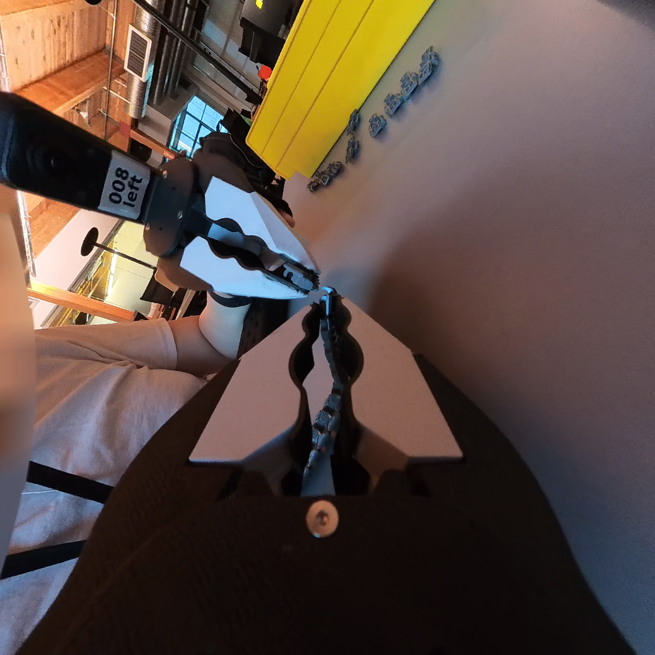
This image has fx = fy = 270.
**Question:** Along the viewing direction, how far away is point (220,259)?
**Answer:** 170mm

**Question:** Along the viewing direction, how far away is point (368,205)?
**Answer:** 239mm

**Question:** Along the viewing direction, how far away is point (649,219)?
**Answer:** 84mm

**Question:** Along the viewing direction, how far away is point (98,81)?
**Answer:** 4347mm

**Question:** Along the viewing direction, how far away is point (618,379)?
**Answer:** 78mm

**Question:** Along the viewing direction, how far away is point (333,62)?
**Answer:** 305mm

